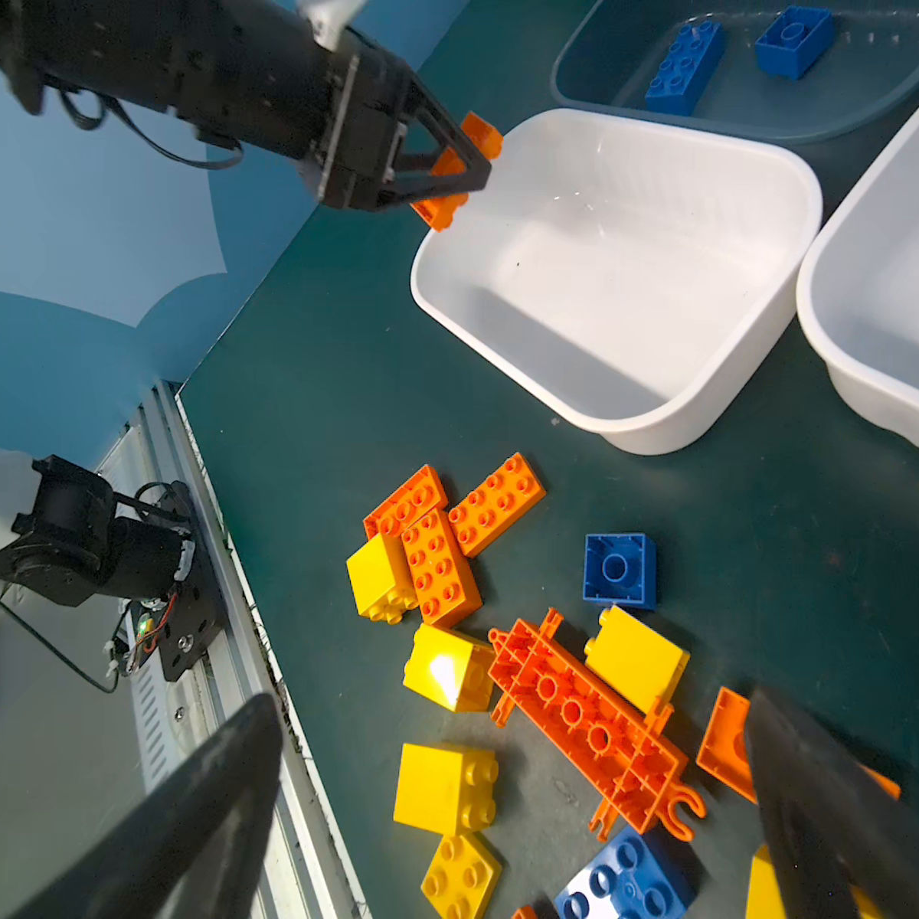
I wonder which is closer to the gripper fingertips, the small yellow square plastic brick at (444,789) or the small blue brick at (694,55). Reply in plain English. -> Closest is the small yellow square plastic brick.
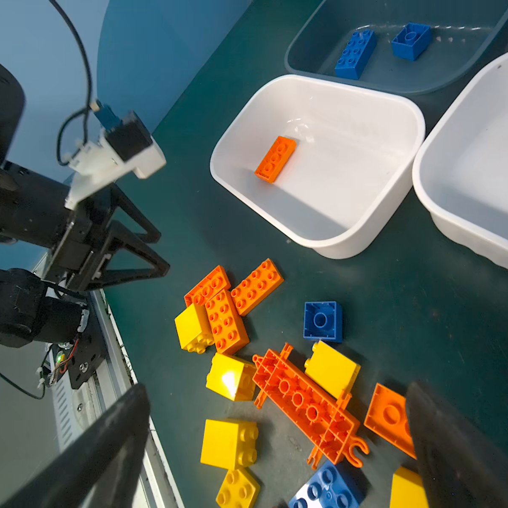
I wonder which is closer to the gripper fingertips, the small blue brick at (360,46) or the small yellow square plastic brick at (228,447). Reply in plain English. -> Closest is the small yellow square plastic brick.
